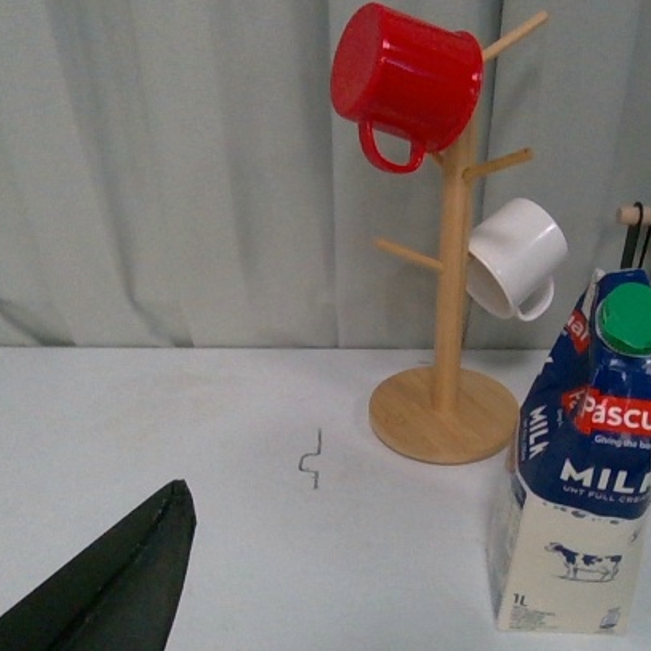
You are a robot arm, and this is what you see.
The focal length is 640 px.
The cup at (407, 74) is located 31 centimeters from the end effector's fingertips.
The green cap at (637, 319) lies to the gripper's right.
Depth-wise, along the approach, the green cap at (637, 319) lies in front of the fingers by 17 centimeters.
